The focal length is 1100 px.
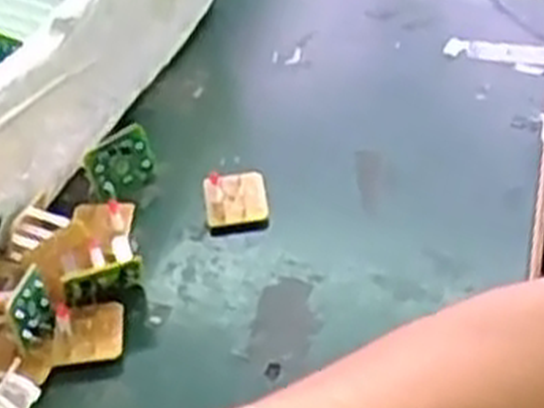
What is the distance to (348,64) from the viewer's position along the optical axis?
20.76 inches

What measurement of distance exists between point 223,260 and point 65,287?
2.56 inches

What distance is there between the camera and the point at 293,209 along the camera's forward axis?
46.6 cm

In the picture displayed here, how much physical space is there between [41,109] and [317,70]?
0.498ft

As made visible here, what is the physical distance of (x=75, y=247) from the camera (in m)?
0.409

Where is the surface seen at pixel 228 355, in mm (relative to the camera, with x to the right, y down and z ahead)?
(-16, 55, 395)

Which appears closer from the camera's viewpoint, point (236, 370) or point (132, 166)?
point (236, 370)

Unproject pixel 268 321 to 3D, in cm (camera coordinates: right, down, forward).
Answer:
(-0.1, 4.4, 40.5)

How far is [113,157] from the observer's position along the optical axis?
45.6cm

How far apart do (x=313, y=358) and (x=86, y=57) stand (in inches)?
6.08

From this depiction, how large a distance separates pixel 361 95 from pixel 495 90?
0.062 m

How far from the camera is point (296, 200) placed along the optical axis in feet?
1.555

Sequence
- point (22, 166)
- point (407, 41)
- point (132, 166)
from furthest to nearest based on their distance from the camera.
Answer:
point (407, 41), point (132, 166), point (22, 166)

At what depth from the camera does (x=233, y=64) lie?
0.531 meters

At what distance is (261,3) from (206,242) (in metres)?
0.172

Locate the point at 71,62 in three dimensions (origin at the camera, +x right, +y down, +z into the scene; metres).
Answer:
(-0.078, -0.055, 0.433)

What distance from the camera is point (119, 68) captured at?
48.4cm

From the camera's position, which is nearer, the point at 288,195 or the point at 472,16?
the point at 288,195

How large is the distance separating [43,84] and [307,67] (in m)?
0.154

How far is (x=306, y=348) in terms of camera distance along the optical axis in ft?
1.295

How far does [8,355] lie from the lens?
0.391 m

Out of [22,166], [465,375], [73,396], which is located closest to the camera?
[465,375]

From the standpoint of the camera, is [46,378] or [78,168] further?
[78,168]
